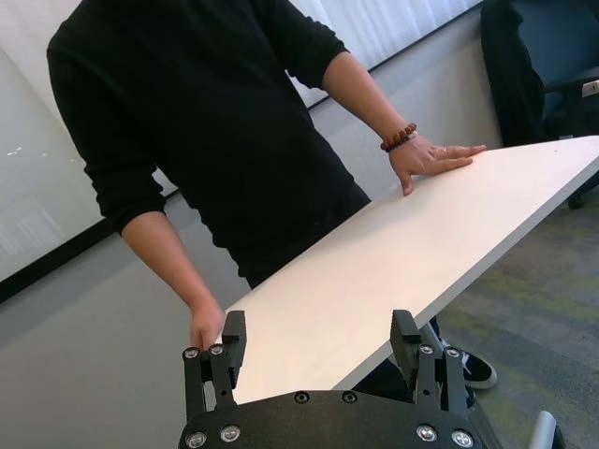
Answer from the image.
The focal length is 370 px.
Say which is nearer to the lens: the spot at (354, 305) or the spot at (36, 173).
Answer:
spot at (354, 305)
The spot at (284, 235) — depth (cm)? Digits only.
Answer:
83.4
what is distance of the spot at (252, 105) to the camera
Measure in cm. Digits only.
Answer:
72.0
